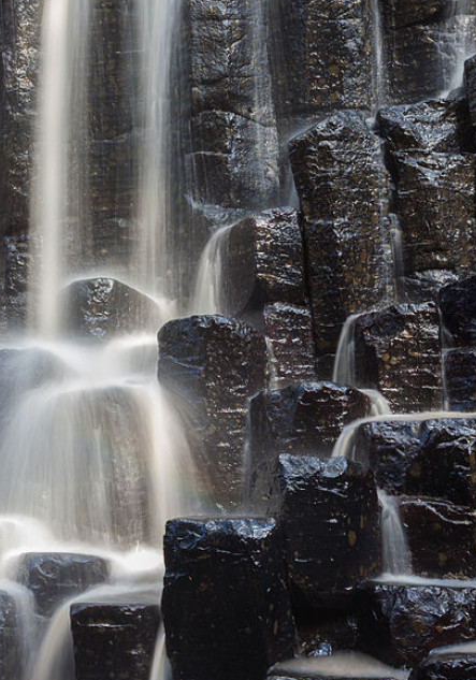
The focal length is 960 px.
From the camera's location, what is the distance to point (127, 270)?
10564 millimetres

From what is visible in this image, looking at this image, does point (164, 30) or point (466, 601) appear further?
point (164, 30)

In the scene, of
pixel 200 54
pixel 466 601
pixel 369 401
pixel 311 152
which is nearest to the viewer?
pixel 466 601

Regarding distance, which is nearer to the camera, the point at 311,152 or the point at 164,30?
the point at 311,152

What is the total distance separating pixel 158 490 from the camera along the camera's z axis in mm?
7226

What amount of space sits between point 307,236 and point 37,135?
376cm

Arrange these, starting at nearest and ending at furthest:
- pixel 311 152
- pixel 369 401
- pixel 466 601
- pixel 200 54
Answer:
pixel 466 601 → pixel 369 401 → pixel 311 152 → pixel 200 54

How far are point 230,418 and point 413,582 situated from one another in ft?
8.74

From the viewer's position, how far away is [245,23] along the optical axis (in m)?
11.0

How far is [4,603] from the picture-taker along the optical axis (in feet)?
17.8

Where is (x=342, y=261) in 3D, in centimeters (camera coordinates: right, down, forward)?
(96, -72, 884)

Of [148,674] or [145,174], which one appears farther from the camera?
[145,174]

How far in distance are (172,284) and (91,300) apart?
1.03 metres

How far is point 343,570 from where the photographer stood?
4953 millimetres

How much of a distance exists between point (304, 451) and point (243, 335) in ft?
4.62

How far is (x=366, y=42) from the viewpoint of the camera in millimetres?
10822

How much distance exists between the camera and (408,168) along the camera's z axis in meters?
9.27

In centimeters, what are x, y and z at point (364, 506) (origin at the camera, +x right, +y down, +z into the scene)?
(67, 89, 513)

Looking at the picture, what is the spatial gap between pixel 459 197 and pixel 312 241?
157cm

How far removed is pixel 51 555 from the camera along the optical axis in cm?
585

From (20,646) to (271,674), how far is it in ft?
5.84

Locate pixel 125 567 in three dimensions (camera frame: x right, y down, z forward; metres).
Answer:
(-0.76, 1.54, 6.45)

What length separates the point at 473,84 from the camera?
944 cm
